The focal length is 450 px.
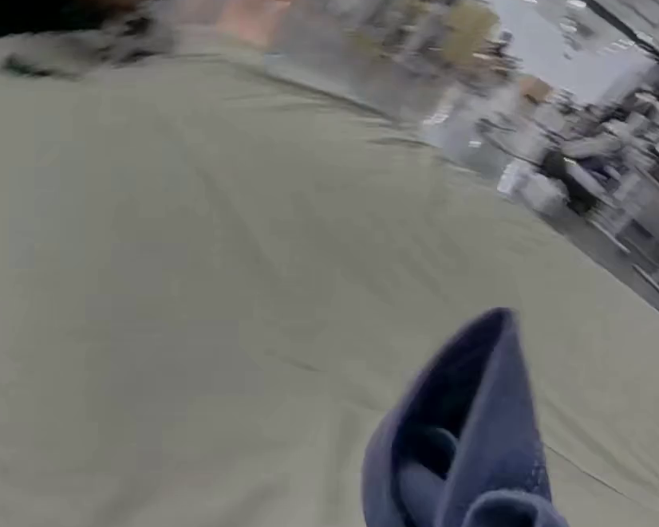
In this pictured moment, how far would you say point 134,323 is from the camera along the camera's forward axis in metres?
0.33

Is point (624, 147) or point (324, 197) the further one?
point (624, 147)

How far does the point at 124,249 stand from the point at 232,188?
17.5cm

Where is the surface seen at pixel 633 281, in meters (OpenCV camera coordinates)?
(2.383, 0.048, 3.059)

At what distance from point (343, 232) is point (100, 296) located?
29.6 centimetres

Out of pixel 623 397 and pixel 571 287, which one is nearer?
pixel 623 397

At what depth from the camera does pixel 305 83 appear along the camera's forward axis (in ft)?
3.33

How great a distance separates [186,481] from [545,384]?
40.5 cm

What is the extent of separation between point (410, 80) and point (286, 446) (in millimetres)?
5248

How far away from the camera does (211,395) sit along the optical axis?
0.31 meters

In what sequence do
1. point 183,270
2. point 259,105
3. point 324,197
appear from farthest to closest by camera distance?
point 259,105
point 324,197
point 183,270

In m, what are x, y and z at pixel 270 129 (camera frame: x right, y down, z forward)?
(-0.102, -0.211, 0.721)

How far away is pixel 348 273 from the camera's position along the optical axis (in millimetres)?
491

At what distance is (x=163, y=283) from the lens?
37.7 centimetres

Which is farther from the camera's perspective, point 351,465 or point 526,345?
point 526,345

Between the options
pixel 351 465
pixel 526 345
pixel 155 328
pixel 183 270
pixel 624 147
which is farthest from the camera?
pixel 624 147

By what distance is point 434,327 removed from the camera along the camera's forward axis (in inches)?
18.55

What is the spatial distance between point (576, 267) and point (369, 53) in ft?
16.62

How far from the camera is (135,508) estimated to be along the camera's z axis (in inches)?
8.84

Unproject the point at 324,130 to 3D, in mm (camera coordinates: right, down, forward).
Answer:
(-20, -238, 819)

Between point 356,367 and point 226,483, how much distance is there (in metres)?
0.16

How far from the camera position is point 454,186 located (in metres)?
0.89

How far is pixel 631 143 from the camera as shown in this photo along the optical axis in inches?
131.55
